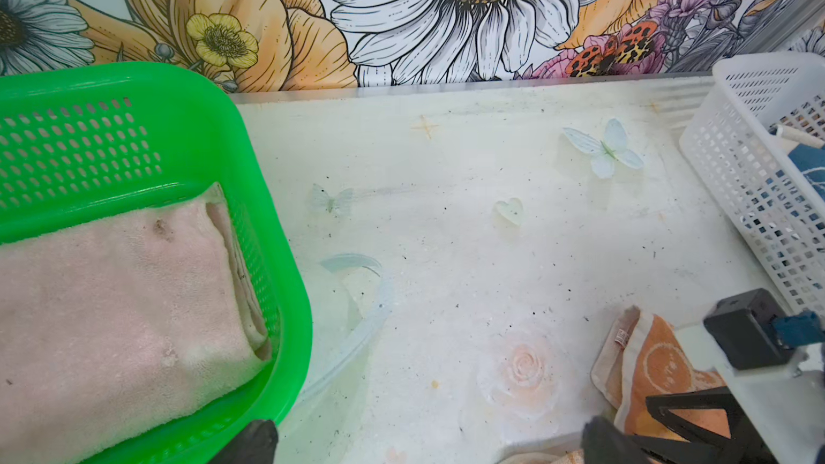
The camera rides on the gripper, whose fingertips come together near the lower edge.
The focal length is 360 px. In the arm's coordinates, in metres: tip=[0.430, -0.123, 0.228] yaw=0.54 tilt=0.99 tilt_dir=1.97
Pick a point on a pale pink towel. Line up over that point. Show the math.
Pale pink towel: at (85, 305)
Going straight down, the gripper lands at: (368, 449)
Error right in the image: about -0.206 m
Error up in the image: about 0.084 m
Image right, in the arm's axes = (cos(yaw), sin(yaw)) = (cos(0.54), sin(0.54)) = (0.858, 0.514)
Image up, in the arm's axes = (-sin(yaw), cos(yaw)) = (-0.514, 0.858)
Move = error right * image right + error up * image up = -0.206 * (0.858, 0.514) + 0.084 * (-0.514, 0.858) = (-0.220, -0.034) m
Target = tip + move = (0.430, -0.123) + (-0.220, -0.034) = (0.210, -0.157) m
Length of the move = sqrt((-0.220)^2 + (-0.034)^2) = 0.223 m
Lined up before the move (within 0.02 m)? 0.223 >= 0.02, so no
